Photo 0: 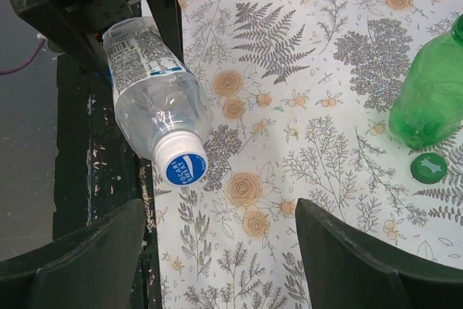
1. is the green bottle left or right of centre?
right
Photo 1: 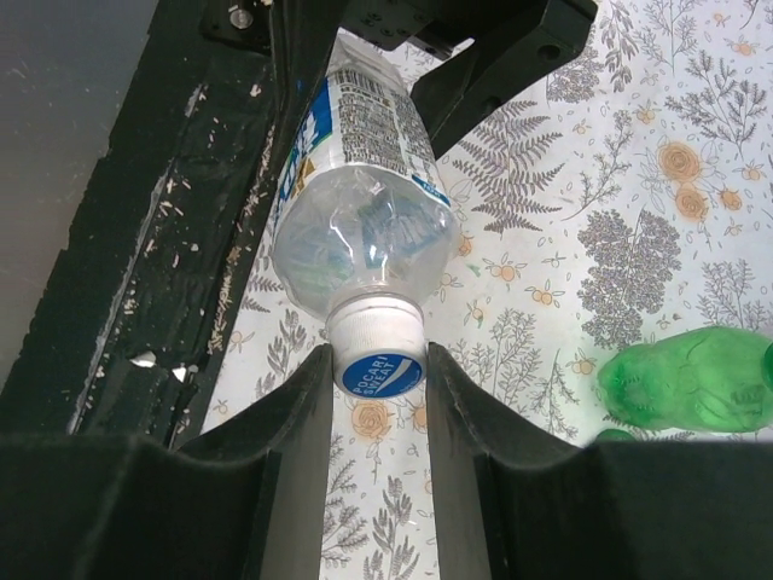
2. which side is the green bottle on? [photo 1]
right
